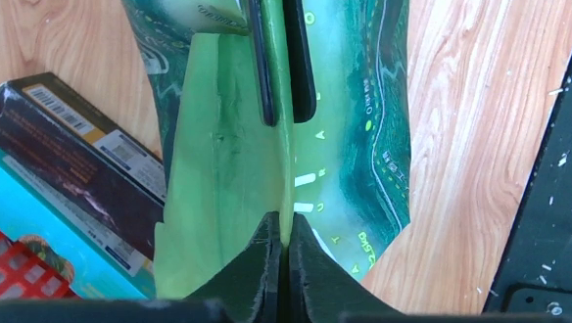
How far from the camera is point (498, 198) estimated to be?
0.32m

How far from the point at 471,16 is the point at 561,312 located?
0.25 metres

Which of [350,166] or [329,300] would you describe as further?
[350,166]

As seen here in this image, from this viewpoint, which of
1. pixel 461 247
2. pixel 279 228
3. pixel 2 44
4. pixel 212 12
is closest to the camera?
pixel 279 228

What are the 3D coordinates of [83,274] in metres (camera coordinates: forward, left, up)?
(0.302, 0.146, -0.082)

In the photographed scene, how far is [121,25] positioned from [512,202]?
0.31 meters

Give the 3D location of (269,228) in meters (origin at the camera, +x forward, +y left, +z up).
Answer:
(0.125, 0.005, -0.020)

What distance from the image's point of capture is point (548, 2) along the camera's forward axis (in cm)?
27.6

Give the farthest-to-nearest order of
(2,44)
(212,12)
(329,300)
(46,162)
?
(2,44)
(46,162)
(212,12)
(329,300)

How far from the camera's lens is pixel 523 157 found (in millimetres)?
310

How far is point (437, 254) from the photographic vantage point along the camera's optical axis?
0.34 m

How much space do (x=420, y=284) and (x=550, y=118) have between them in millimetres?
161

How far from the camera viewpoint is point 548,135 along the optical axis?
0.998 feet

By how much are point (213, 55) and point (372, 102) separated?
0.228 ft

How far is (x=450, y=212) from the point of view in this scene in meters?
0.33

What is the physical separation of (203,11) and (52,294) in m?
0.24

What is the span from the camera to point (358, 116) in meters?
0.18

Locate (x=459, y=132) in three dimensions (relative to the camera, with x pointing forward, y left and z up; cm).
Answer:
(30.6, -12.6, 2.1)

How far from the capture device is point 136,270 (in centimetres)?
31.3

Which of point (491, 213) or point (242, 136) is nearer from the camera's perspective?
point (242, 136)

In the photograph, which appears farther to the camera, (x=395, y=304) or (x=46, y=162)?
(x=395, y=304)

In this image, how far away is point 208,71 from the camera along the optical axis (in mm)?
170

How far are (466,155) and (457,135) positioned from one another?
0.056 feet
